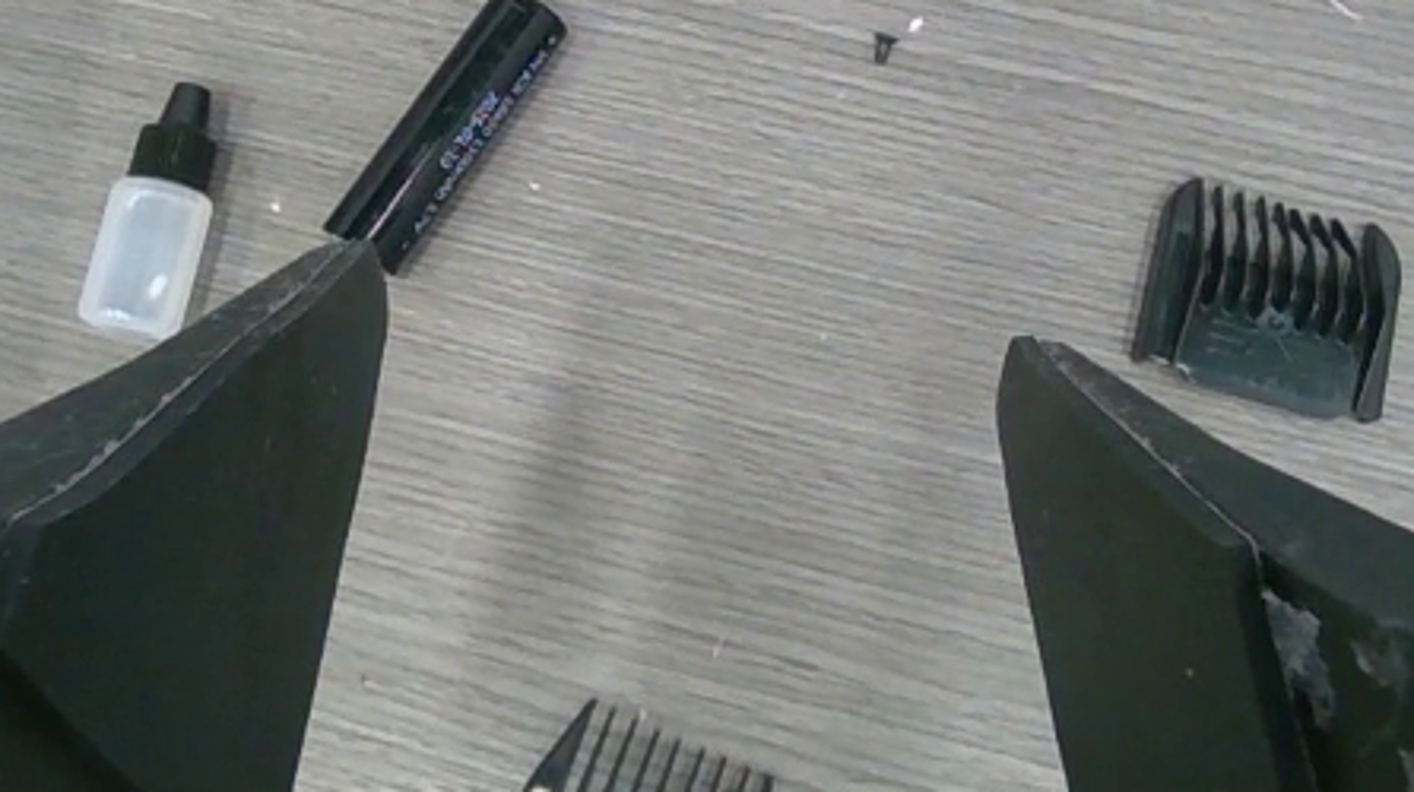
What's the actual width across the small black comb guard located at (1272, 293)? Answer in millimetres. 49 mm
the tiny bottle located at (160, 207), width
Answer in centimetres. About 2 cm.
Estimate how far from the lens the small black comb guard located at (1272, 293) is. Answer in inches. I'd estimate 11 in.
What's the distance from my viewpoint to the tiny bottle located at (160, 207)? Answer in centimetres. Around 28 cm.
